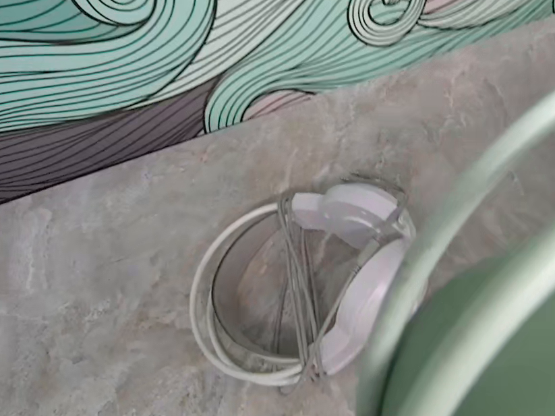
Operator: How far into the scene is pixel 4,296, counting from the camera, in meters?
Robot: 0.568 meters
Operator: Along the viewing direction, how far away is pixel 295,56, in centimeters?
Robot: 61.0 centimeters
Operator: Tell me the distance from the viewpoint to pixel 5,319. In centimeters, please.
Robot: 55.1 centimeters
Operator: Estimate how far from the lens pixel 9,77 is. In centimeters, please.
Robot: 56.3 centimeters
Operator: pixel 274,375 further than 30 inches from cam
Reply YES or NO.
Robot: NO
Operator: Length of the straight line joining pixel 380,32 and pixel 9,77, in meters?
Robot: 0.438 meters
